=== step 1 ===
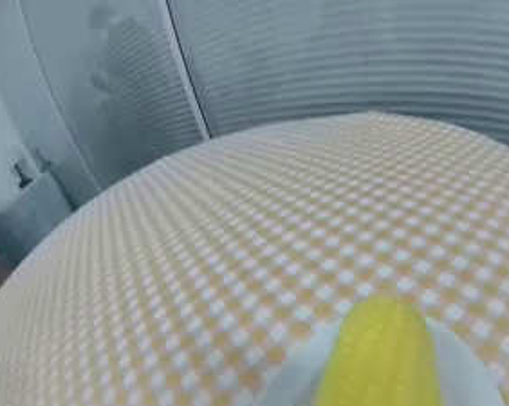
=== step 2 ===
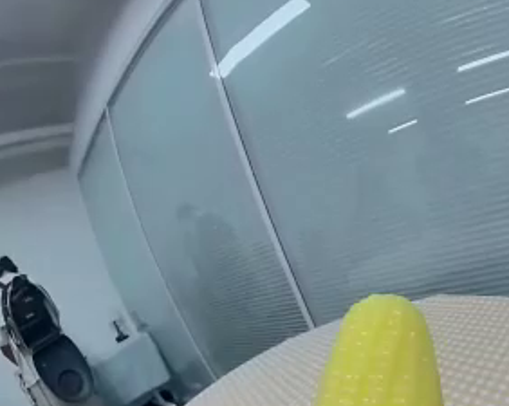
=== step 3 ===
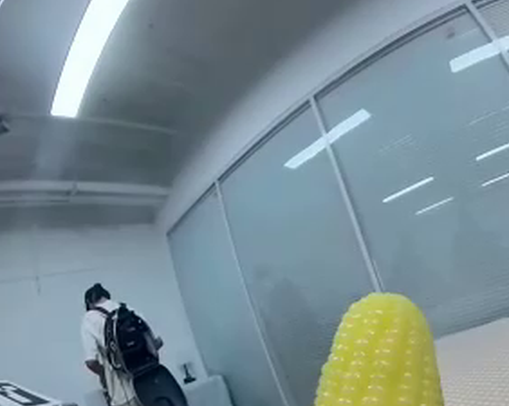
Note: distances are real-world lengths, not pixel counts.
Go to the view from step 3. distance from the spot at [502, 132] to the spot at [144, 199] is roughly 3.120 m
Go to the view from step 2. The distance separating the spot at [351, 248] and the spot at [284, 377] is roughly 0.483 m.
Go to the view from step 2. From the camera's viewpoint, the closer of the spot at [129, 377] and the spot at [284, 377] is the spot at [284, 377].
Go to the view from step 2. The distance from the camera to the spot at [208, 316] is 1.552 m.
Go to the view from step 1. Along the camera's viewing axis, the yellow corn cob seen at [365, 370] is 0.079 m out.
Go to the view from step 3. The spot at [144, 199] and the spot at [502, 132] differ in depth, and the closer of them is the spot at [502, 132].
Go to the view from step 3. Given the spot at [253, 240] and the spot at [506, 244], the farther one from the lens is the spot at [253, 240].
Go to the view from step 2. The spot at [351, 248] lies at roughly 0.868 m from the camera.
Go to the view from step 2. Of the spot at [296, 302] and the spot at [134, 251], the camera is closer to the spot at [296, 302].
